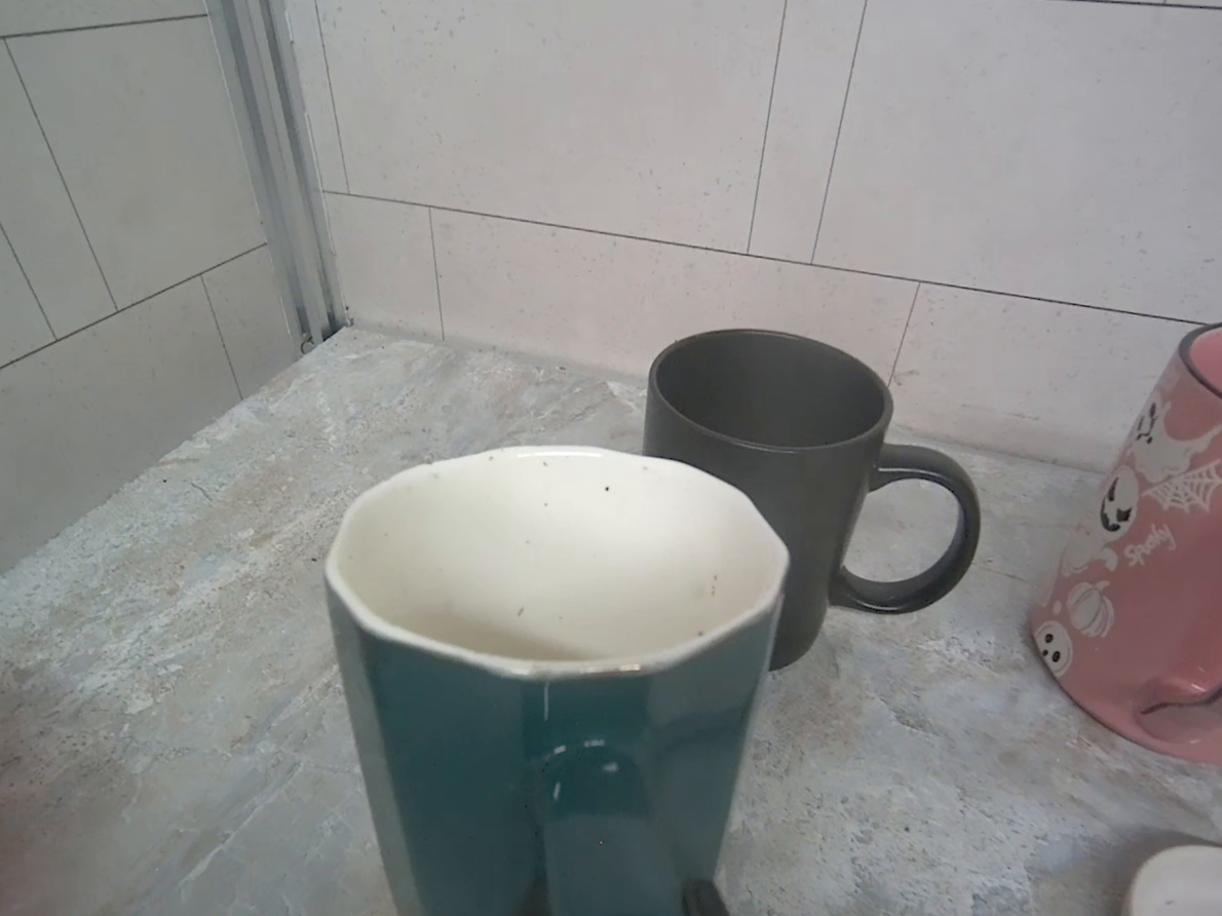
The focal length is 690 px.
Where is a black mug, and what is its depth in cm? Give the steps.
Pixel: (767, 408)
Edge pixels: (727, 331), (894, 613)
Span in the image = √((894 - 727)² + (613 - 331)²) = 328 px
True span ≈ 11.8 cm
Depth = focal length × true span / span in the image = 690 × 11.8 / 328 = 24.8 cm
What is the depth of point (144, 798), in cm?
21.3
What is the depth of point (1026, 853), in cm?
20.8
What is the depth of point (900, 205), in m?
0.371
